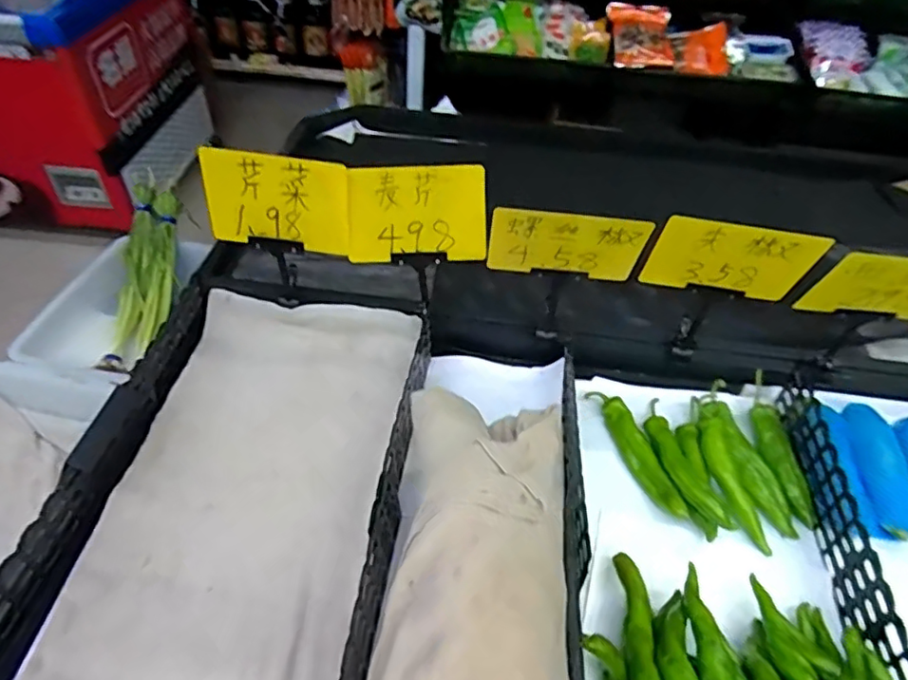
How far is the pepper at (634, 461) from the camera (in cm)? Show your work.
Edges: (600, 392), (676, 517)
Real span ≈ 21.1 cm
Span in pixels = √((676 − 600)² + (517 − 392)²) = 146 px
Focal length ≈ 600 px
Distance = focal length × real span ÷ span in pixels = 600 × 21.1 ÷ 146 = 86.7 cm
